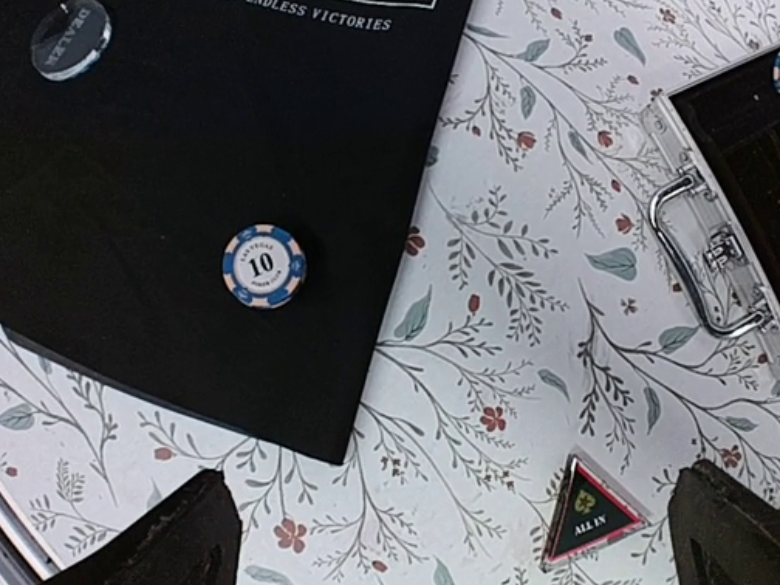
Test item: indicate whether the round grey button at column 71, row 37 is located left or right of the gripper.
Left.

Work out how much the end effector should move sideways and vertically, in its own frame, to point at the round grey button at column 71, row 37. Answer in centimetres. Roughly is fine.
24 centimetres to the left, 9 centimetres up.

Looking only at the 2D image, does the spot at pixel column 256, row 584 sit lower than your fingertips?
Yes.

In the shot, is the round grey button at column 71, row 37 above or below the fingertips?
Above.

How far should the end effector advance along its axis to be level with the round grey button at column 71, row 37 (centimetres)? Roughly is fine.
Roughly 23 centimetres.

